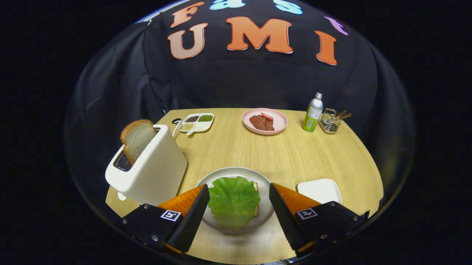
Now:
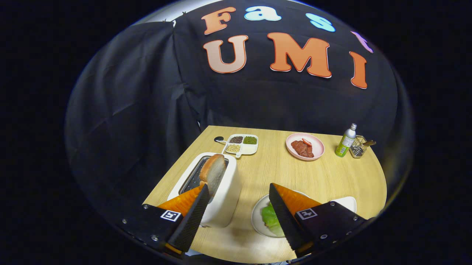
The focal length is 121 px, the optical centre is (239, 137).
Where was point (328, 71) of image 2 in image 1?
[289, 47]
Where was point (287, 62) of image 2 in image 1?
[244, 41]
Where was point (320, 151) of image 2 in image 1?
[283, 124]
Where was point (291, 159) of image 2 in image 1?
[248, 134]
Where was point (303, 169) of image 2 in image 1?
[261, 144]
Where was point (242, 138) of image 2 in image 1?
[197, 117]
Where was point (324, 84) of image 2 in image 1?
[286, 60]
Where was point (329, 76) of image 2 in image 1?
[290, 51]
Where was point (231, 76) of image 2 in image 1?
[191, 61]
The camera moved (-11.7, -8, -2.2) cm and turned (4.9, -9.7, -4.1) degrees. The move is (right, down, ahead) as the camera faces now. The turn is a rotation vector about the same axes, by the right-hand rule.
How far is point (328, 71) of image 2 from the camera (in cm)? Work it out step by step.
Same point in image 1: (289, 47)
Lens distortion: too large to triangulate
Depth by eye ≈ 44.6 cm
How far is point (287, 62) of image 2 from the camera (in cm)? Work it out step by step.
Same point in image 1: (244, 41)
Lens distortion: too large to triangulate
Depth by eye ≈ 52.0 cm
